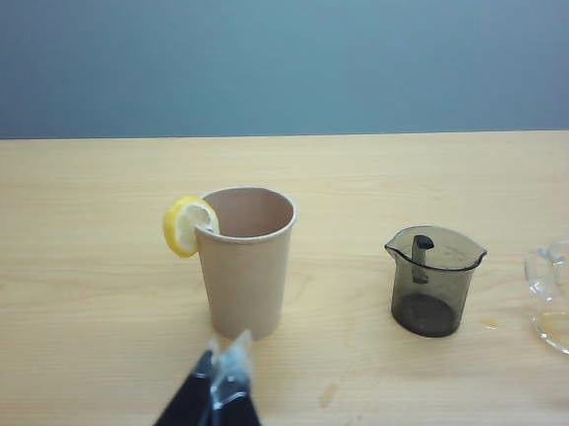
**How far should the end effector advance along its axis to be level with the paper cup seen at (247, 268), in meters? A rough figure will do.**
approx. 0.16 m

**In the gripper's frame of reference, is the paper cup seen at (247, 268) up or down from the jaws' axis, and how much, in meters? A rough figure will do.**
0.10 m down

